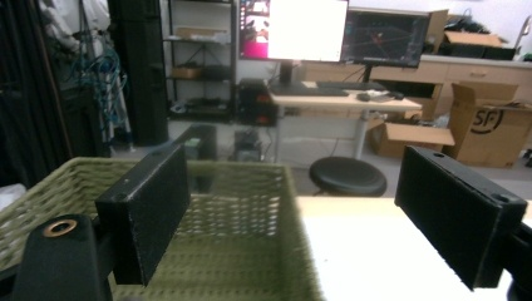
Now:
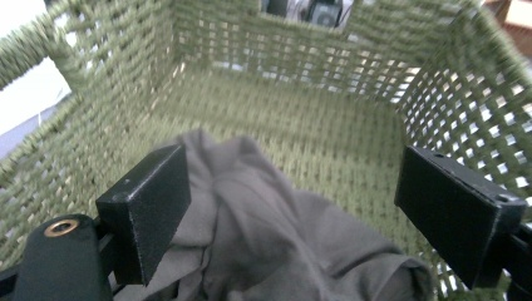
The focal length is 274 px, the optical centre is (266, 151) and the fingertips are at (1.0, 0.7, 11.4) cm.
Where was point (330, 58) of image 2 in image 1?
[211, 213]
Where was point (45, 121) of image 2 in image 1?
out of view
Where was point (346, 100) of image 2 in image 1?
[233, 242]
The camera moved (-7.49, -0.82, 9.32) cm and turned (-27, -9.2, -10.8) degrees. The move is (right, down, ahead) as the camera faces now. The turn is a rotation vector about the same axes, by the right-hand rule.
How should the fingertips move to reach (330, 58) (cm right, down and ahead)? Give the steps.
Match in image 1: (211, 213)
Lens distortion: small
With the camera's turn undone = (211, 213) rotated by (27, 9.2, 10.8) degrees = (258, 75)
Shift in x = 258 - 330 = -72 px
Pixels from centre = 258 - 266 = -8 px
Depth = (focal length * move right - pixels from centre * move ahead) / shift = (274 * (-7.49) - (-8) * 9.32) / (-72) = (-2052.26 - (-74.56)) / (-72) = -1977.7 / (-72) = 27.5 cm
Right of the camera = (x - centre x) * depth / focal length = (330 - 266) * 27.5 / 274 = 6.4 cm
Down from the camera = (y - centre y) * depth / focal length = (58 - 151) * 27.5 / 274 = -9.3 cm
From the fingertips = (right, down, depth) - fingertips = (6.4, -9.3, 27.5) - (1.0, 0.7, 11.4) = (5.4, -10.0, 16.1) cm
Between the fingers? no
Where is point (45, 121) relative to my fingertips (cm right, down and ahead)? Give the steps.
Match in image 1: out of view, so can't triangulate
Depth by eye: about 15.5 cm
Right of the camera: about -12.7 cm
Down from the camera: about -1.7 cm
From the fingertips = (right, down, depth) - fingertips = (-12.7, -1.7, 15.5) - (1.0, 0.7, 11.4) = (-13.7, -2.4, 4.1) cm
Between the fingers? no
